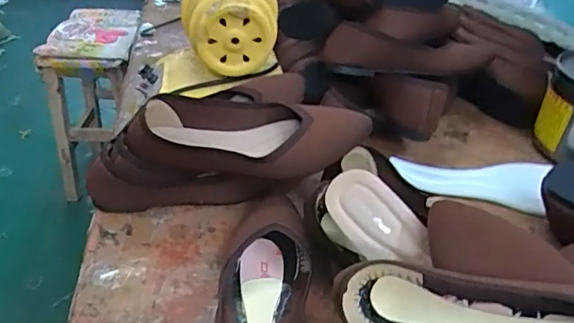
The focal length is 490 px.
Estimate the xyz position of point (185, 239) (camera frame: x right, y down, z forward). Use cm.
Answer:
(-10.4, 7.9, 50.0)

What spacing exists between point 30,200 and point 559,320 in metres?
1.653

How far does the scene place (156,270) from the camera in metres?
0.466

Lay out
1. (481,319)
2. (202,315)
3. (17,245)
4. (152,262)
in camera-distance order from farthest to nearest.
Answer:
(17,245) > (152,262) > (202,315) > (481,319)

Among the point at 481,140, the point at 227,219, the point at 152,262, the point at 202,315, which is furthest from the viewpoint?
the point at 481,140

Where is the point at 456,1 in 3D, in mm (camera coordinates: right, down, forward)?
(316, -299, 933)

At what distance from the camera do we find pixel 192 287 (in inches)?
17.86

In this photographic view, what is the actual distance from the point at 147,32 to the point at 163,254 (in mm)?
626

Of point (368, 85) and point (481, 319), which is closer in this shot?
point (481, 319)

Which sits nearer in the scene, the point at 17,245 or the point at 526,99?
the point at 526,99

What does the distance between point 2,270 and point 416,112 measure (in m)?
1.288

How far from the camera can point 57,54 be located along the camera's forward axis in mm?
1318

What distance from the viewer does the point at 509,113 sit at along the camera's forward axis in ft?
2.368

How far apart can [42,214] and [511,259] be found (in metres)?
1.534

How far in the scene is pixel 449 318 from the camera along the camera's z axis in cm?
34.9

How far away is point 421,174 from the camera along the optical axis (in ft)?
1.957

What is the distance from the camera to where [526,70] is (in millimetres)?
754

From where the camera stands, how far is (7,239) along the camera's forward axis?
4.723 ft

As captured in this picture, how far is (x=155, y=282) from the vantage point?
454 millimetres

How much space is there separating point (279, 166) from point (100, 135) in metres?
1.150

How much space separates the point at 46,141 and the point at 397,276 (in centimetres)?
185.3

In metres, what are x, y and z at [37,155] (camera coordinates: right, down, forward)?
(-0.956, -0.021, 1.805)

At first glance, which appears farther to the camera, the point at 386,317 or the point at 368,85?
the point at 368,85
